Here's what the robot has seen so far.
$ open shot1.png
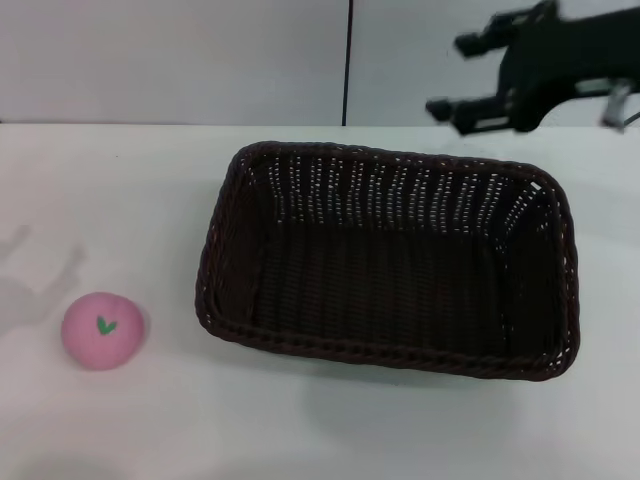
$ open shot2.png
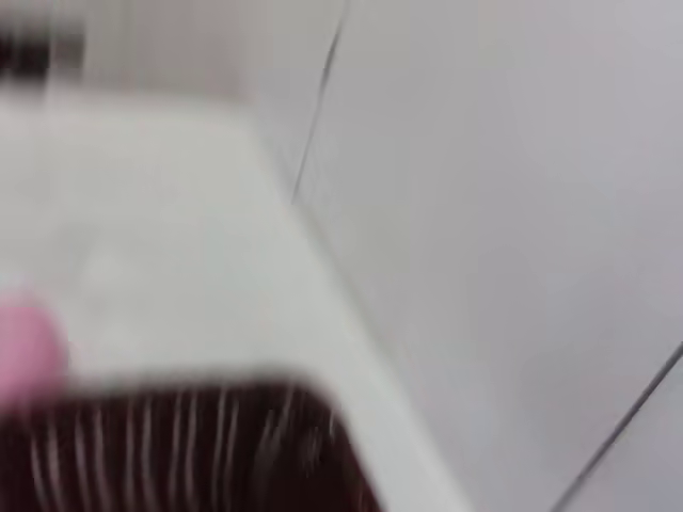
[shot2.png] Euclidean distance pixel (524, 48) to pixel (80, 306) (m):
0.379
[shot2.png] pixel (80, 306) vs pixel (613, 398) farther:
pixel (80, 306)
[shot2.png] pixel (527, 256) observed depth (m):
0.402
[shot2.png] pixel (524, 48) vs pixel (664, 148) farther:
pixel (524, 48)
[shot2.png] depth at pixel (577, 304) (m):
0.372
